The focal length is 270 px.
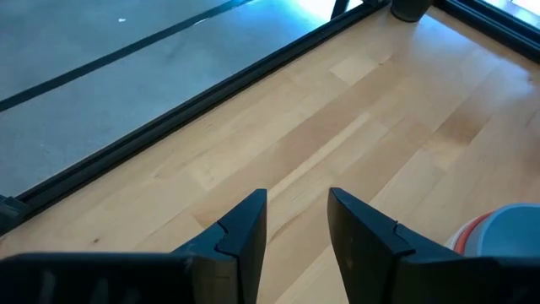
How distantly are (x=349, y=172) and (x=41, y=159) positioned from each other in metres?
1.426

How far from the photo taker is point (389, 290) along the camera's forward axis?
0.060 meters

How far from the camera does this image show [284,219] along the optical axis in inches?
12.70

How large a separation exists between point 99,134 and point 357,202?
1.483 m

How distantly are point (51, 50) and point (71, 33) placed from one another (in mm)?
166

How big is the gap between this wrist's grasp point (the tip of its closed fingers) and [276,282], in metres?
0.213

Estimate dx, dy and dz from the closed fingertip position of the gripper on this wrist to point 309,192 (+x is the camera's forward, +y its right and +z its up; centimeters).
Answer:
(23.4, 3.6, -2.8)

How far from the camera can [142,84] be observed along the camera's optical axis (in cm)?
146.9

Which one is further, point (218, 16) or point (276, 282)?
point (218, 16)

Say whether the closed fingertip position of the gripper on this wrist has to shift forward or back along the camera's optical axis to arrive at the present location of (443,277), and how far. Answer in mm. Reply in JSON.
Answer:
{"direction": "back", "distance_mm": 67}

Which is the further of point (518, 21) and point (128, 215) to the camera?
point (518, 21)

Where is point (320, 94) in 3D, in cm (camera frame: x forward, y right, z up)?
(42.9, 7.5, 9.5)

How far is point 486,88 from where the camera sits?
1.550ft

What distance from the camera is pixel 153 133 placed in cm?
35.2

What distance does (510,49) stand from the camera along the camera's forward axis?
536 millimetres

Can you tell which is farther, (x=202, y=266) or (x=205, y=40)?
(x=205, y=40)

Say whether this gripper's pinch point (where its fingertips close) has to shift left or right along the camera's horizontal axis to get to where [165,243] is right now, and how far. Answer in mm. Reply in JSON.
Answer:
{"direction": "left", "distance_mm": 126}

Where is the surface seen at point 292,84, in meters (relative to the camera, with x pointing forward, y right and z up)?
(0.433, 0.032, 0.111)

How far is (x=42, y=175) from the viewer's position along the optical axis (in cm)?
118.5

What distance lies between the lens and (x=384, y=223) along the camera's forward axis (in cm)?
7.4

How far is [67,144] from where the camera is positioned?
1.262 meters

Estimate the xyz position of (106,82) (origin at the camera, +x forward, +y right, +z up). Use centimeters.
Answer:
(145.3, -88.9, 38.8)

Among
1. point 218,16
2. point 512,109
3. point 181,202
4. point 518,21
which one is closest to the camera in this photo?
point 181,202

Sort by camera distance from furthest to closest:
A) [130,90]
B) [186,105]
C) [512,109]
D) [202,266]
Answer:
[130,90] → [512,109] → [186,105] → [202,266]

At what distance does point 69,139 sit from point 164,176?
1251mm

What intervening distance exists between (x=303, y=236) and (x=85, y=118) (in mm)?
1425

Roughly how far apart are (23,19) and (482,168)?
7.802 ft
